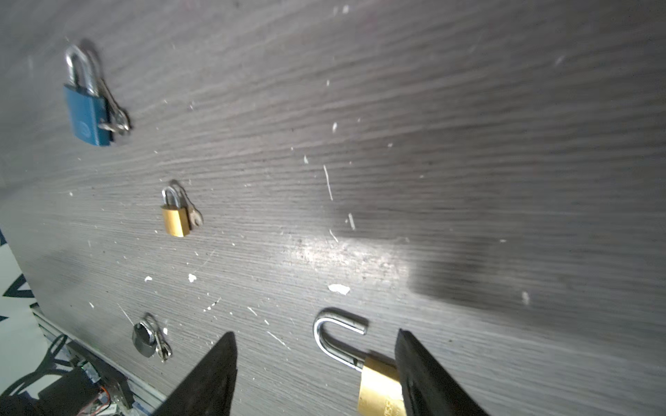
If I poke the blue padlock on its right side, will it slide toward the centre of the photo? no
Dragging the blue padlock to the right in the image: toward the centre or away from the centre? toward the centre
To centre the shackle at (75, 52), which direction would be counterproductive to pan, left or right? right
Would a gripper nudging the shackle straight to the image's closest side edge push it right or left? left
